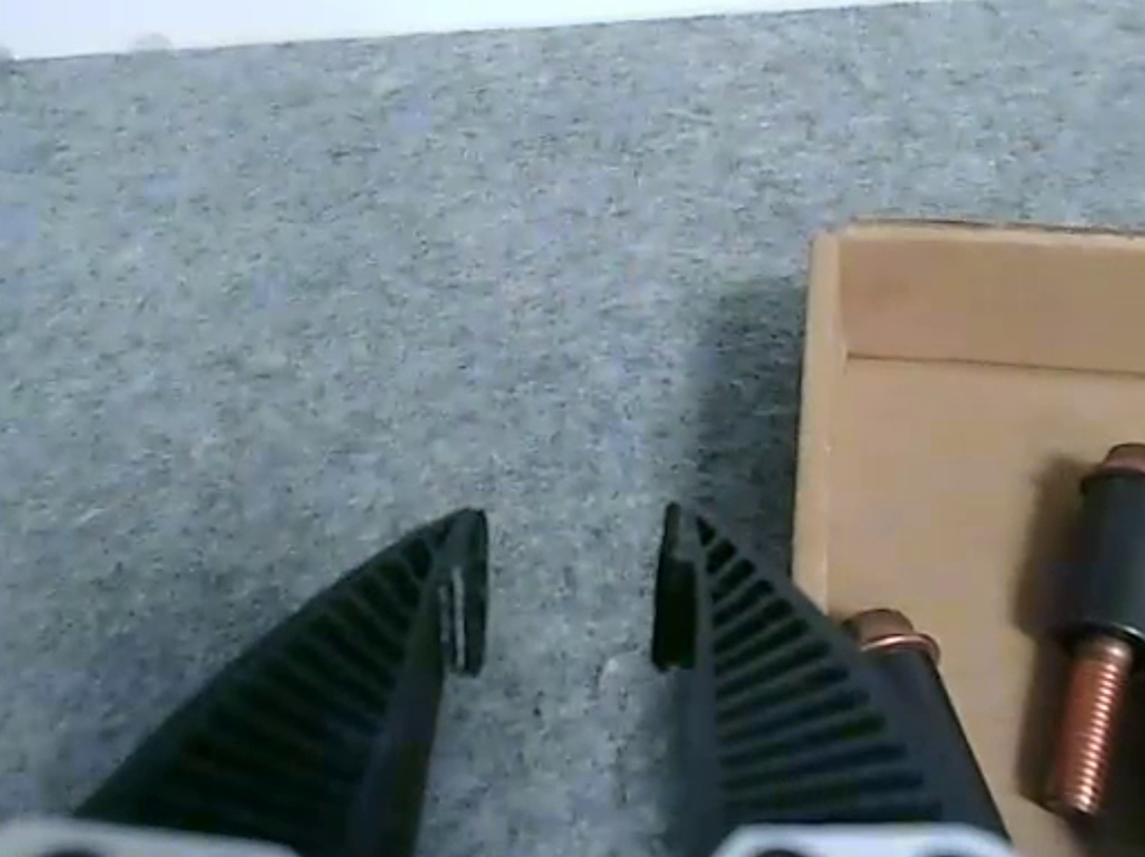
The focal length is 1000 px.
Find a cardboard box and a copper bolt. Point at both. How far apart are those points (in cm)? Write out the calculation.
Cardboard box: pixel (980, 358), depth ≈ 23.5 cm
Copper bolt: pixel (1101, 666), depth ≈ 18.0 cm
Gap in the image plane ≈ 5.4 cm
Depth gap = 23.5 - 18.0 = 5.5 cm
Straight-line distance = √(gap in the image plane² + depth gap²) = √(5.4² + 5.5²) = 7.7 cm
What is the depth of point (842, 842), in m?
0.073
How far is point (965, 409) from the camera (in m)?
0.230
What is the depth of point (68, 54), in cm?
38.3
